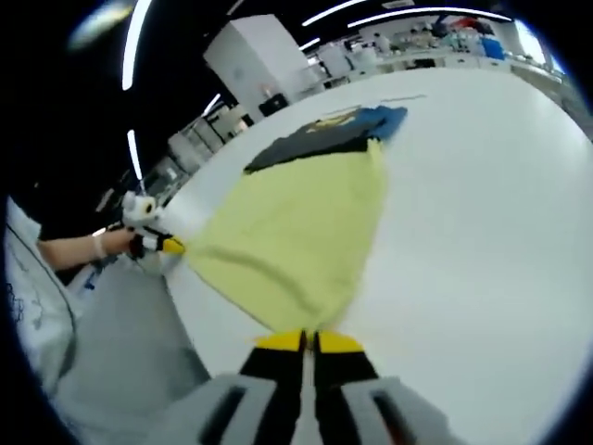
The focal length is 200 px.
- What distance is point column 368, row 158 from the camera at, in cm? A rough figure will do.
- 22 cm
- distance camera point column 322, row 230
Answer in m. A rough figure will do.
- 0.18 m
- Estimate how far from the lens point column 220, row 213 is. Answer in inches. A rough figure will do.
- 14 in
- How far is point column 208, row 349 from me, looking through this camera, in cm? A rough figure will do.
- 16 cm
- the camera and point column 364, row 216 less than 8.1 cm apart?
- No
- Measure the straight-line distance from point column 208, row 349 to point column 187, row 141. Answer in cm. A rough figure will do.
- 635 cm
